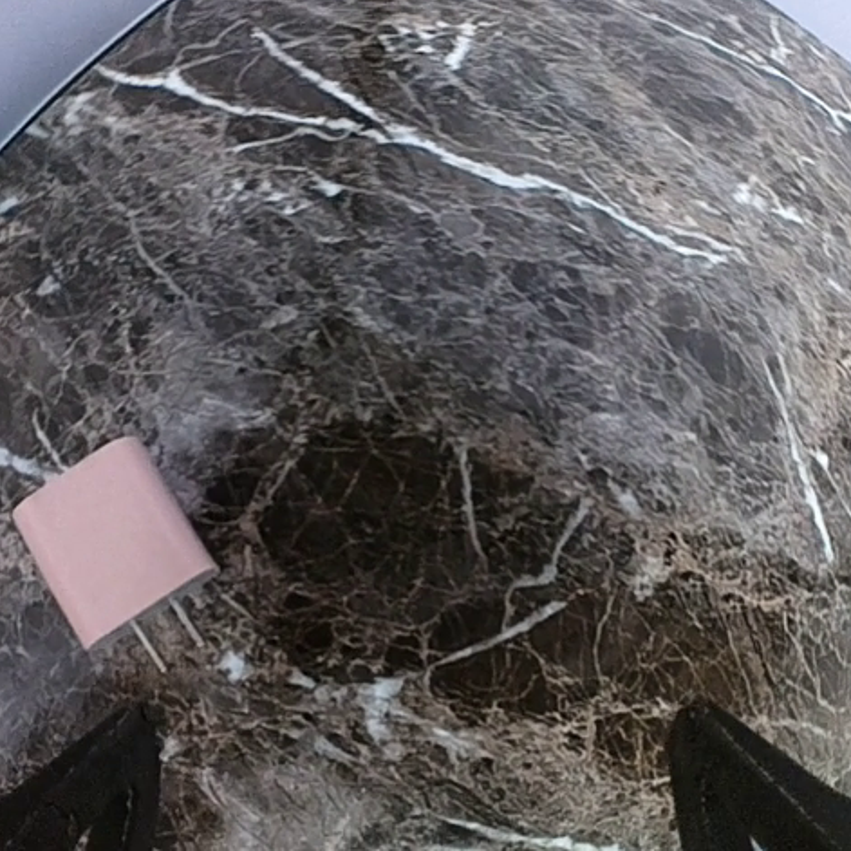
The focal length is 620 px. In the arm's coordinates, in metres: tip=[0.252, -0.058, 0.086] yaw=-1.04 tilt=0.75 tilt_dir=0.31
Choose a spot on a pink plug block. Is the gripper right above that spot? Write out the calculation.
Pink plug block: pixel (116, 548)
Spot straight below the gripper: (367, 691)
Offset right in the image ≈ -0.067 m
Offset up in the image ≈ 0.037 m
Image right, in the arm's axes = (cos(yaw), sin(yaw)) = (cos(-1.04), sin(-1.04)) = (0.506, -0.862)
Image up, in the arm's axes = (-sin(yaw), cos(yaw)) = (0.862, 0.506)
Move = offset right · image right + offset up · image up = -0.067 · (0.506, -0.862) + 0.037 · (0.862, 0.506) = (-0.002, 0.076) m
Target = tip + move = (0.252, -0.058) + (-0.002, 0.076) = (0.250, 0.018) m
Distance to move = √((-0.002)² + 0.076²) = 0.076 m
Lined up (within 0.02 m)? 0.076 ≥ 0.02, so no
